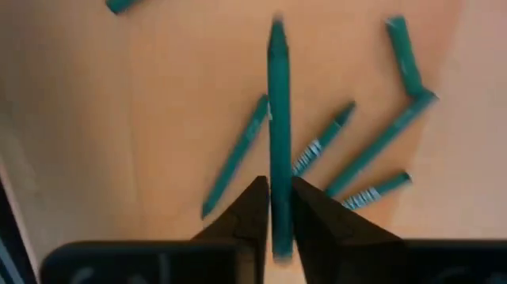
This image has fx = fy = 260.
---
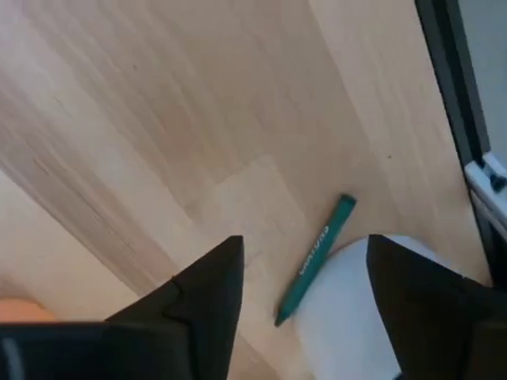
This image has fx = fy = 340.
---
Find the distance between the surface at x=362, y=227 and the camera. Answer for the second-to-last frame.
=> 63 millimeters
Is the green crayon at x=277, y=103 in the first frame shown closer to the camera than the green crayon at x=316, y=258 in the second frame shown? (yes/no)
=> Yes
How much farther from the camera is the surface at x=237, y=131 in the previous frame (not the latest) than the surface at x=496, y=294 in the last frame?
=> 81 millimeters
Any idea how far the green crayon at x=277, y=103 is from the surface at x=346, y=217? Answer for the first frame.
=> 43 millimeters
